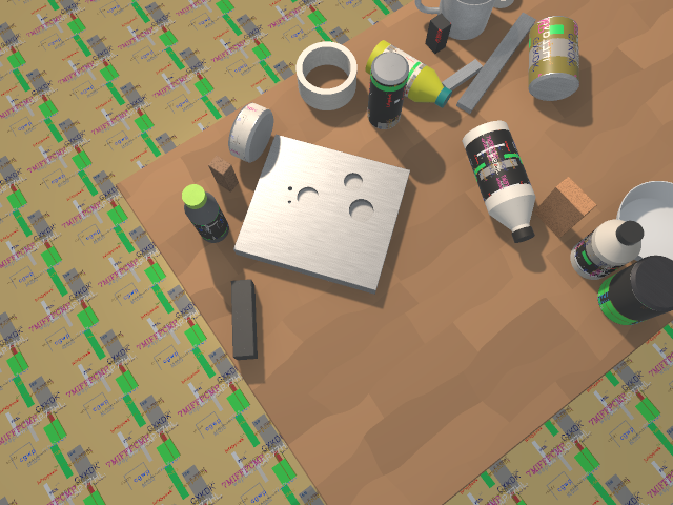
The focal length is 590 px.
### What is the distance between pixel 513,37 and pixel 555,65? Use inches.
5

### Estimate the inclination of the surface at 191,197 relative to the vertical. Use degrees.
90

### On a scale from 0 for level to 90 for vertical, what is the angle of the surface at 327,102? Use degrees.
90

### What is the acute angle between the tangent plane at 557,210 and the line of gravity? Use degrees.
0

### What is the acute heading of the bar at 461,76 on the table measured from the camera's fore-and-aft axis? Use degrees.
54

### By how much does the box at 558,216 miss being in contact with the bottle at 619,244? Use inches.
1

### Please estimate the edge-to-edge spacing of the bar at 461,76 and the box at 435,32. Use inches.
2

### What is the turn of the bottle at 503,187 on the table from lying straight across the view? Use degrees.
75

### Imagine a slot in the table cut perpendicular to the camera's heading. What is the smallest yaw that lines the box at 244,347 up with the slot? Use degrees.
86

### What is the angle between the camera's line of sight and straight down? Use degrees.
17

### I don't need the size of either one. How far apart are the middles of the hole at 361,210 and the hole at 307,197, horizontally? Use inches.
3

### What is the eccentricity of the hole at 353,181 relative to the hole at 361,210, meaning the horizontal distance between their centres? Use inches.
2

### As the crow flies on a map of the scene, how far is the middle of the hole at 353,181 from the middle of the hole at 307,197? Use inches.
3

